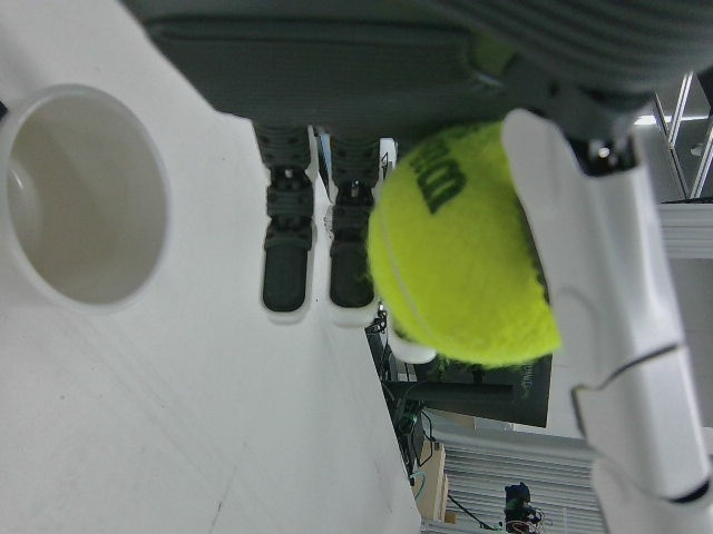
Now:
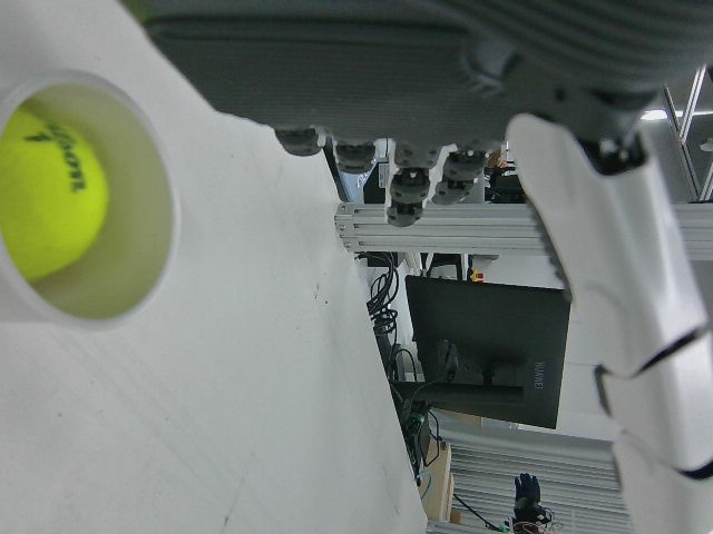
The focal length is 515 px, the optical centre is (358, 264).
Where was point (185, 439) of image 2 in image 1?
[179, 427]
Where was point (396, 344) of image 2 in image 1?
[387, 345]
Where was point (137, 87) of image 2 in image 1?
[134, 95]
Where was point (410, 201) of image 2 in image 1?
moved
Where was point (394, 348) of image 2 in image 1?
[386, 350]
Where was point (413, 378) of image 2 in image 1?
[406, 378]
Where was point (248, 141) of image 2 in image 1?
[239, 146]
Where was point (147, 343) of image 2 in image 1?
[143, 334]
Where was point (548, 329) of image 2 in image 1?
hidden
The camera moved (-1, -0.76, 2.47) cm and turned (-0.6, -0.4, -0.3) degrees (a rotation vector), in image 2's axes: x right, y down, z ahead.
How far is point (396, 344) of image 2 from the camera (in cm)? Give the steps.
Match in image 1: (387, 345)
Lens distortion: small
Without the rotation = (387, 345) rotated by (0.6, 0.4, 0.3) degrees = (390, 340)
Shift in x = 390 - 396 = -6 px, too small to triangulate
Depth by eye: about 123.3 cm
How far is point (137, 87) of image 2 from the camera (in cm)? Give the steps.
Match in image 1: (134, 95)
Lens distortion: small
Without the rotation = (134, 95) rotated by (0.6, 0.4, 0.3) degrees = (138, 88)
Shift in x = 138 - 137 = 1 px, too small to triangulate
Depth by eye: about 33.3 cm
